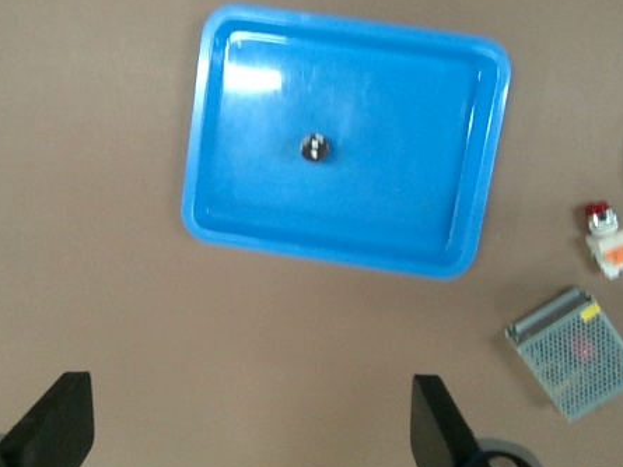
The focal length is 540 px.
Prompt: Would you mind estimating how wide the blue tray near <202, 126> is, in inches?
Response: I'd say 13.1 in.

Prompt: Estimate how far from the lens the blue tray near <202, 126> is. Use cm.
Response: The depth is 59.5 cm.

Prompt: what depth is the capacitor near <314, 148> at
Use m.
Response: It's 0.575 m away.

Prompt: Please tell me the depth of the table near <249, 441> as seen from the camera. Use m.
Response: 0.679 m or so.

